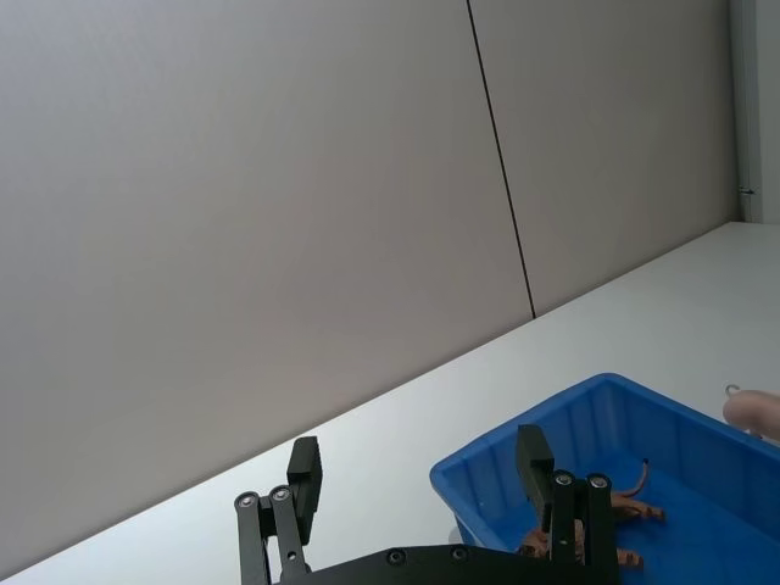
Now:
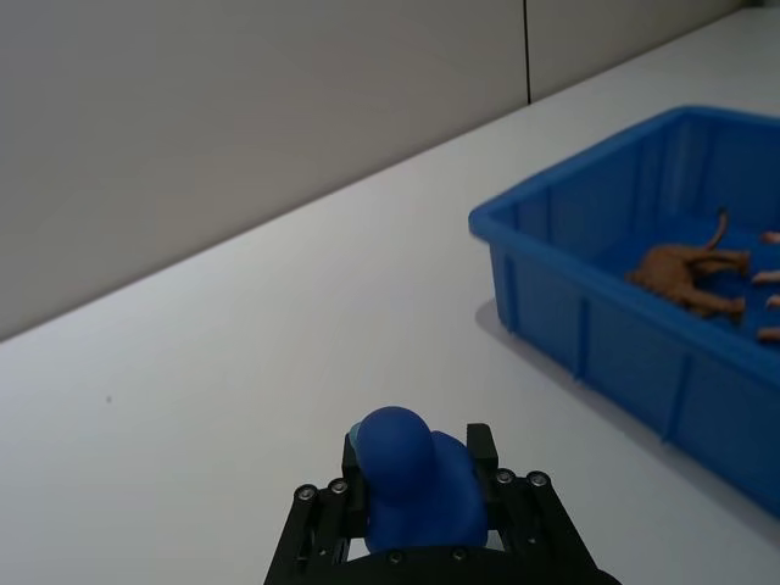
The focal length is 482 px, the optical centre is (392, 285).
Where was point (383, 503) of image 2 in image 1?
out of view
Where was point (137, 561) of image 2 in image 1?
out of view
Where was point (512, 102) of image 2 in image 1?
[517, 318]
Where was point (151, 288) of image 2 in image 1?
[222, 488]
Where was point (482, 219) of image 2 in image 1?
[437, 475]
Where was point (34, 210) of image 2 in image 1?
[150, 430]
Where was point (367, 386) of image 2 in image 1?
out of view
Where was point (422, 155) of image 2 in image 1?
[439, 369]
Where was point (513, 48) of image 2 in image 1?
[514, 278]
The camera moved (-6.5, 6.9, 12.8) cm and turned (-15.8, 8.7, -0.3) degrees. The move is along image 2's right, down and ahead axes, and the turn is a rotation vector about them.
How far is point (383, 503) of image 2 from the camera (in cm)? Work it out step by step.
Same point in image 1: out of view, so can't triangulate
Depth ≈ 15.0 cm
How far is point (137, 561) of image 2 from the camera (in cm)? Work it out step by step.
Same point in image 1: out of view, so can't triangulate
Depth ≈ 20.4 cm
